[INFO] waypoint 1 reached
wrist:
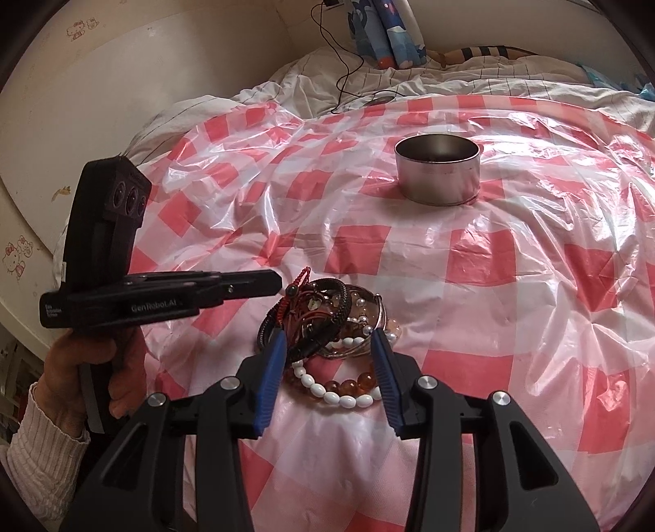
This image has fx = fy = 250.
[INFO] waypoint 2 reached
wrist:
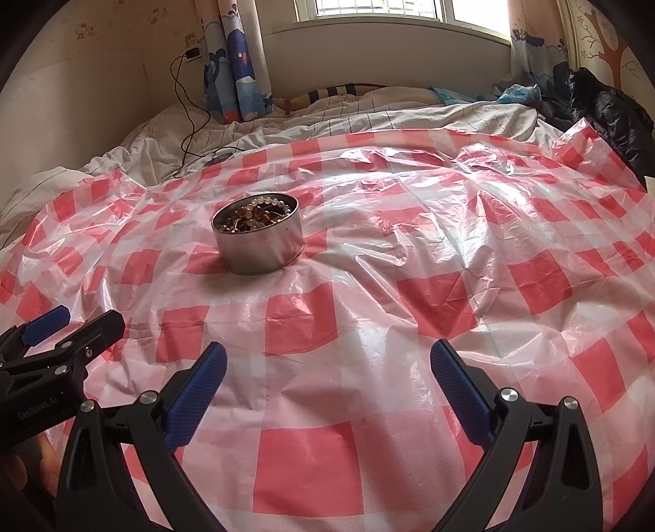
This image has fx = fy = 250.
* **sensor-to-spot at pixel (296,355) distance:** 6.5 in
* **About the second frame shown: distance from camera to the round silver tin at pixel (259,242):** 9.0 in
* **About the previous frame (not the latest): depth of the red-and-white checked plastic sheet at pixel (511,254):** 6.1 in
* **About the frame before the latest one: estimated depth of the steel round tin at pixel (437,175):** 8.4 in
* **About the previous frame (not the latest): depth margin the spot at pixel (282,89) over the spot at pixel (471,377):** 18.6 in
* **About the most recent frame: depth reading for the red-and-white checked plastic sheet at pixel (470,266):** 7.6 in
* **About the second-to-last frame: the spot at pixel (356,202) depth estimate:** 10.8 in
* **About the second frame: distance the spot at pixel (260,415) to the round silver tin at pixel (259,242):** 6.0 in
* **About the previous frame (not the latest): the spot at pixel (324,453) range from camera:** 4.7 in
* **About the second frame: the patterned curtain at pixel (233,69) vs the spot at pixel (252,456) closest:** the spot at pixel (252,456)
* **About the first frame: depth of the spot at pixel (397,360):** 3.6 in
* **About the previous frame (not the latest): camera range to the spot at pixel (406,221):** 9.0 in
